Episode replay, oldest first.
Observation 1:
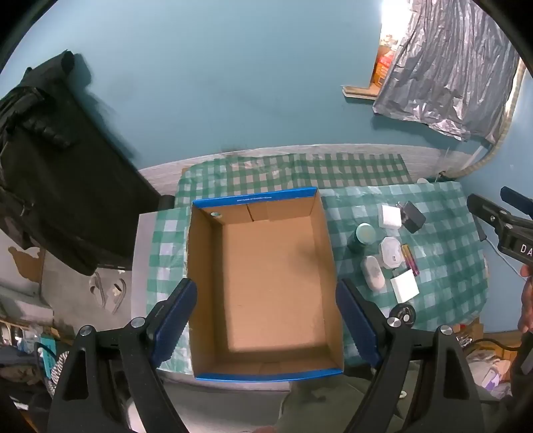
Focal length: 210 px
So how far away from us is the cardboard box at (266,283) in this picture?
About 15.4 inches

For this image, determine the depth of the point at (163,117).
About 26.2 inches

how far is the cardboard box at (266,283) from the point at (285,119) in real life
About 25.4 inches

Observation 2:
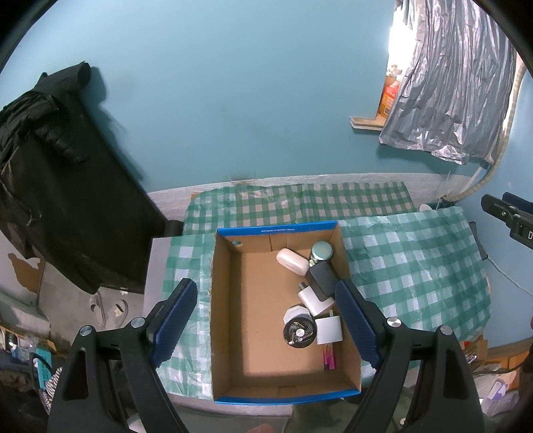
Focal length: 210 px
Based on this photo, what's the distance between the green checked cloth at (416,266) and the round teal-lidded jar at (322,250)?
About 10.6 inches

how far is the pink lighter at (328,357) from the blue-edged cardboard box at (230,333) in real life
About 7.9 inches

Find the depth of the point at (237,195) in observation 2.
About 37.9 inches

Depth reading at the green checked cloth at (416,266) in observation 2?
About 15.6 inches

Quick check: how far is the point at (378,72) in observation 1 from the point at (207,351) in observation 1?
About 38.7 inches

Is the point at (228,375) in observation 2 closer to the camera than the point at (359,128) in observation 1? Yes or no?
Yes

